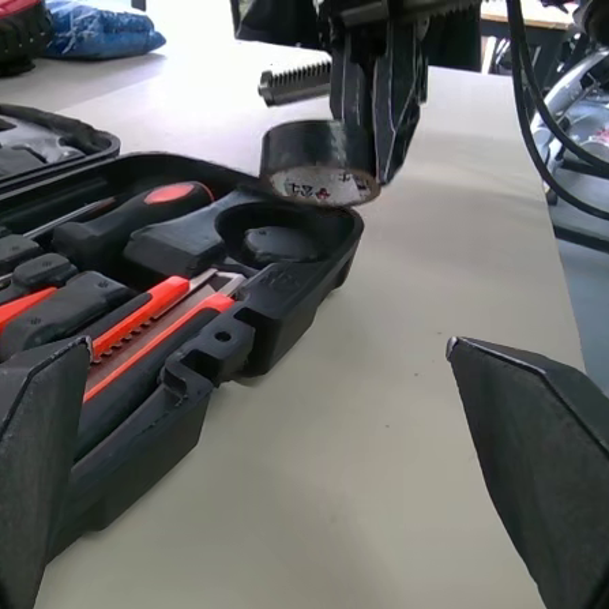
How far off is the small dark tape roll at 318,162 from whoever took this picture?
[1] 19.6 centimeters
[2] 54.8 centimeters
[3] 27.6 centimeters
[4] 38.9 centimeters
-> 1
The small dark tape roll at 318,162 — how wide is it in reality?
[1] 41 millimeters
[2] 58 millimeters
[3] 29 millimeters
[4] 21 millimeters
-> 1
